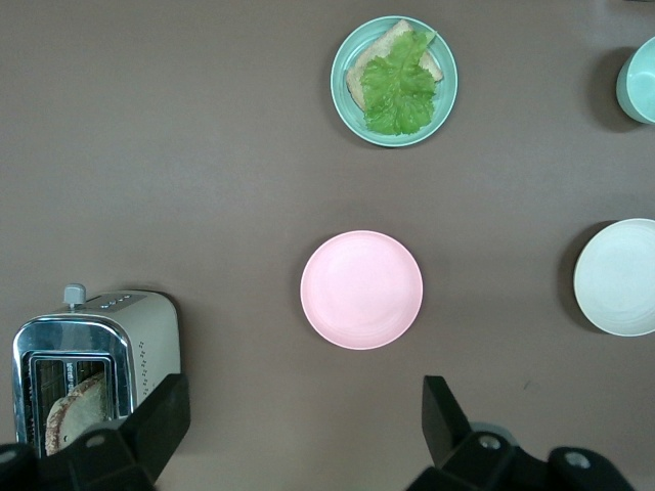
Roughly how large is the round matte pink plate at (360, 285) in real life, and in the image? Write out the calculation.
True span: about 20.0 cm
Opposite edges: (301, 290), (422, 290)
Span in the image = 422 - 301 = 121 px
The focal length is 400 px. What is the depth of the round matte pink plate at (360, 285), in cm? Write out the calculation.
Distance = focal length * true span / span in the image = 400 * 20.0 / 121 = 66.1 cm
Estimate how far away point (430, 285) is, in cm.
67.5
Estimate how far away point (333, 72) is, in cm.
61.9
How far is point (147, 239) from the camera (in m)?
0.660
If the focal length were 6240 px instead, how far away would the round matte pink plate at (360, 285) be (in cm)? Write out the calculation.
Distance = focal length * true span / span in the image = 6240 * 20.0 / 121 = 1031.4 cm
